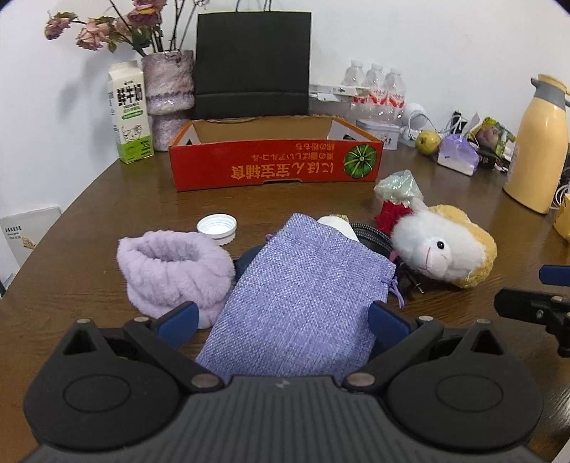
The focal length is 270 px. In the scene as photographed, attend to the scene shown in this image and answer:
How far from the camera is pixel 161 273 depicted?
0.154m

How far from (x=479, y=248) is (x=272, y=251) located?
0.174 metres

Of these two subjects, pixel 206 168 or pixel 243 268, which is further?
pixel 206 168

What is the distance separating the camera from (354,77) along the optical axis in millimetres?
604

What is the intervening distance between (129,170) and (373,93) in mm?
627

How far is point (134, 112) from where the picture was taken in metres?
0.459

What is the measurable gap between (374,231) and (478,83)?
2.973 feet

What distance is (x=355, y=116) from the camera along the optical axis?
64.1 cm

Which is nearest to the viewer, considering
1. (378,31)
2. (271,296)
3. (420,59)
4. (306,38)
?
(271,296)

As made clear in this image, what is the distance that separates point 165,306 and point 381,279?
148mm

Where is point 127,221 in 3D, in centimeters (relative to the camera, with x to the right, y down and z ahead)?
(-20.6, -2.1, 30.6)

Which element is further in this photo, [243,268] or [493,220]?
[493,220]

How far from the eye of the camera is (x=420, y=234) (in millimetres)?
181

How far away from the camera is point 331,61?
59.6cm

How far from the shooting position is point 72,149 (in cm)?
58.6

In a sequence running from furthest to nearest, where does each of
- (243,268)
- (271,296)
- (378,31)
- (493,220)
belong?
1. (378,31)
2. (493,220)
3. (243,268)
4. (271,296)

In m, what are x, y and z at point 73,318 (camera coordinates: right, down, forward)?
(-0.187, 0.072, 0.173)

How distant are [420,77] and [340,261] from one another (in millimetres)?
785

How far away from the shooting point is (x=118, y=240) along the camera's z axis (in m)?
0.270

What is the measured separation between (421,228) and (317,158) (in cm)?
23.3

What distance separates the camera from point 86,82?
49.2 centimetres

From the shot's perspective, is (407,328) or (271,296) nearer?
(407,328)

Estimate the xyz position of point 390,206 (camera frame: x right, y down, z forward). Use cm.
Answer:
(11.8, -3.4, 27.5)
